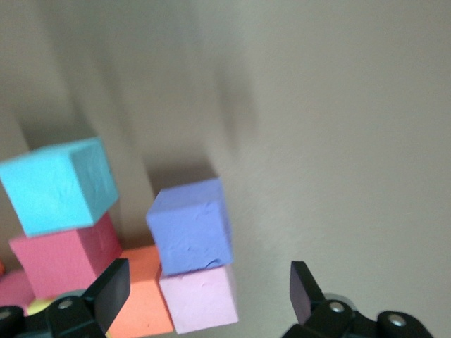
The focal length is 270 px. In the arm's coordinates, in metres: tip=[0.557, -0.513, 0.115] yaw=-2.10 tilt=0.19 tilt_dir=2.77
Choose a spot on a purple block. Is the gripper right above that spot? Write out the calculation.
Purple block: at (189, 225)
Going straight down, the gripper lands at: (212, 225)
Gap right in the image ≈ -0.019 m
Gap up in the image ≈ 0.001 m
Image right, in the arm's axes = (cos(yaw), sin(yaw)) = (cos(-2.10), sin(-2.10)) = (-0.505, -0.863)
Image up, in the arm's axes = (-sin(yaw), cos(yaw)) = (0.863, -0.505)
Move = gap right × image right + gap up × image up = -0.019 × (-0.505, -0.863) + 0.001 × (0.863, -0.505) = (0.010, 0.016) m
New position = tip + move = (0.557, -0.513) + (0.010, 0.016) = (0.567, -0.497) m
Length of the move = √(0.010² + 0.016²) = 0.019 m
Lined up (within 0.02 m)? 0.019 < 0.02, so yes
